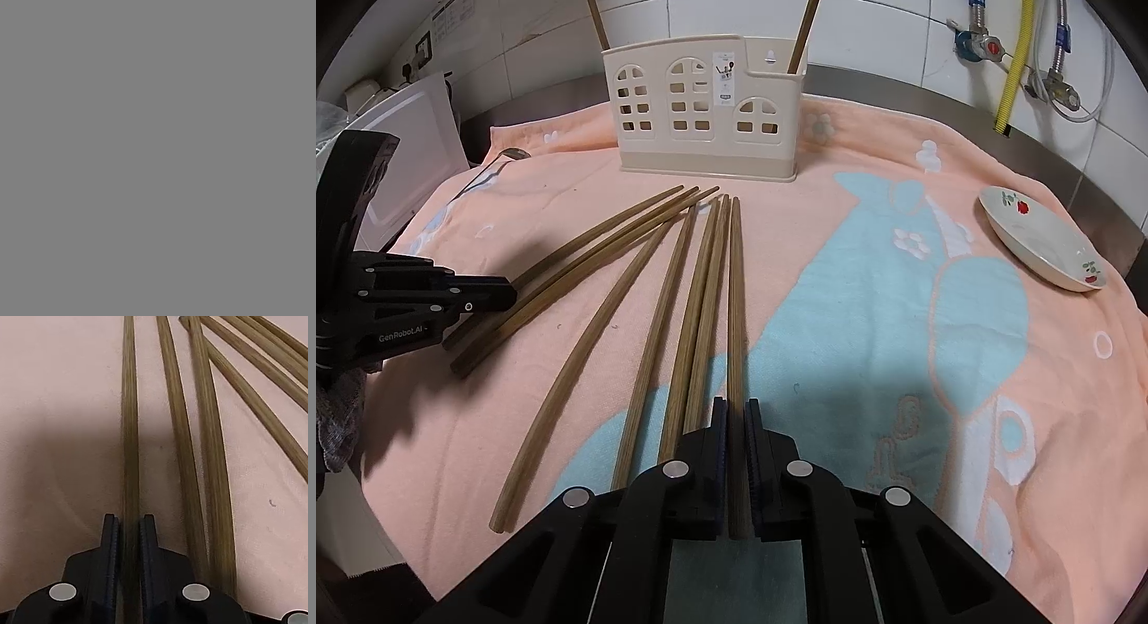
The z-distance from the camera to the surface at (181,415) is 158 mm.
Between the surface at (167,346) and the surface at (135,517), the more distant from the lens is the surface at (167,346).
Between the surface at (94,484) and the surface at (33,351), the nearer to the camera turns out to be the surface at (94,484).
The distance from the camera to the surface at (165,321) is 196 mm.
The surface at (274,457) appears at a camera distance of 154 mm.
